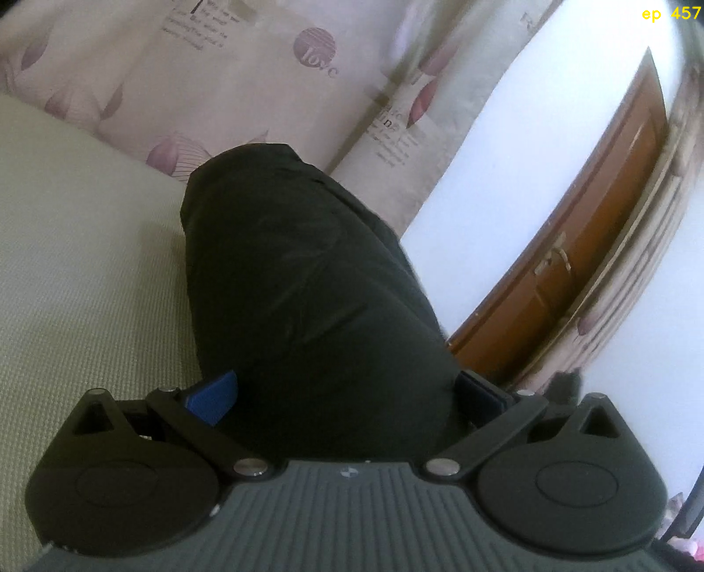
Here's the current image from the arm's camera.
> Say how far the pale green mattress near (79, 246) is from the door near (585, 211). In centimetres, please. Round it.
132 cm
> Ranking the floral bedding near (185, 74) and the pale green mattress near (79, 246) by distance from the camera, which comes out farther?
the floral bedding
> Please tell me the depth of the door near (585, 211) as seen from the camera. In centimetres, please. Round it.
93 cm
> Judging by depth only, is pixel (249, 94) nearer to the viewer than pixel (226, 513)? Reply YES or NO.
NO
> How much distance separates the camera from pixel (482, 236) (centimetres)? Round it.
86 cm
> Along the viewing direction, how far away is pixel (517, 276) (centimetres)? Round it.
99 cm
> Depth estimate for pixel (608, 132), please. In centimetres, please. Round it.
78 cm
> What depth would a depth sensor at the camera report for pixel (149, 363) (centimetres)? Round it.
17 cm
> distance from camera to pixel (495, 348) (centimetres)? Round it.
118 cm
